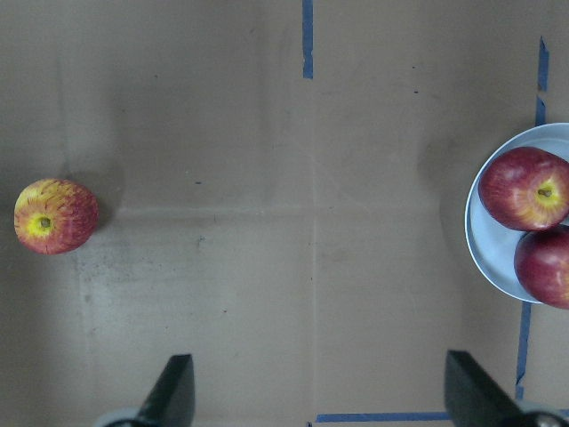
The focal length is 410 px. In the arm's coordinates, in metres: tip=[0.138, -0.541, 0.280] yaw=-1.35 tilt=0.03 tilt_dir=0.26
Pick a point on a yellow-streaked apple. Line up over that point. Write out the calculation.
Yellow-streaked apple: pixel (56, 211)
Going straight down, the gripper lands at: (298, 246)
Error right in the image: about -0.218 m
Error up in the image: about 0.049 m
Image right, in the arm's axes = (cos(yaw), sin(yaw)) = (cos(-1.35), sin(-1.35)) = (0.219, -0.976)
Image up, in the arm's axes = (-sin(yaw), cos(yaw)) = (0.976, 0.219)
Move = error right * image right + error up * image up = -0.218 * (0.219, -0.976) + 0.049 * (0.976, 0.219) = (0.000, 0.223) m
New position = tip + move = (0.138, -0.541) + (0.000, 0.223) = (0.138, -0.318) m
Distance to move = sqrt(0.000^2 + 0.223^2) = 0.223 m
Lined up before moving (within 0.02 m)? 0.223 >= 0.02, so no
